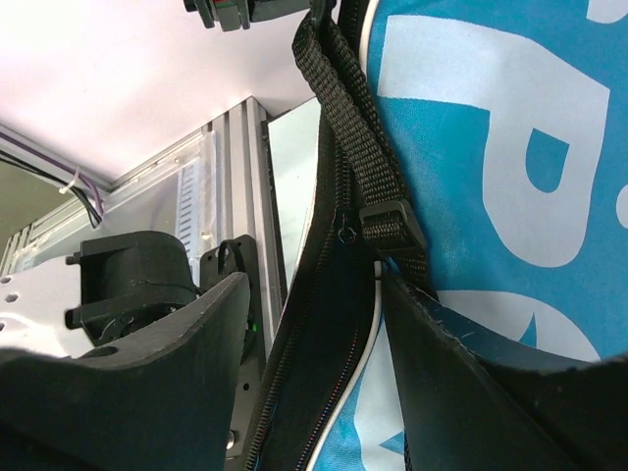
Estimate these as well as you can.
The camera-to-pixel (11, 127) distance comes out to forty-nine centimetres.
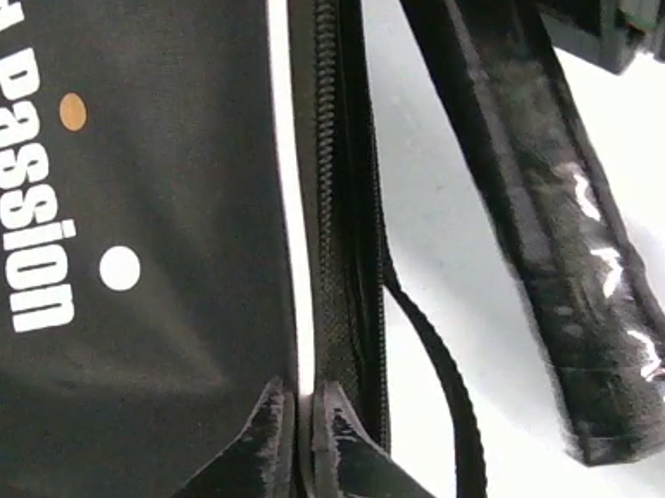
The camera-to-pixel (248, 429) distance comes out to eleven centimetres.
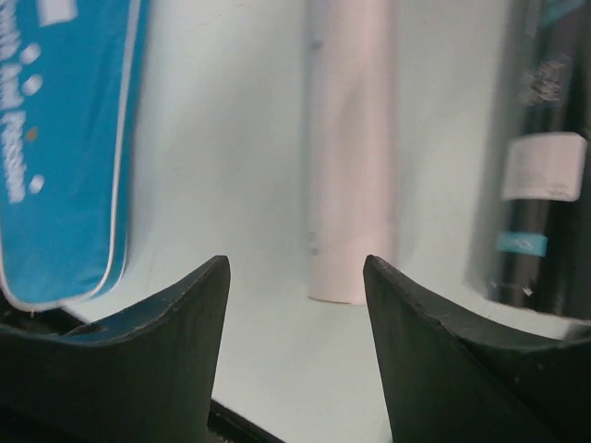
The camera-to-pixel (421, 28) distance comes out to thirty-one centimetres.
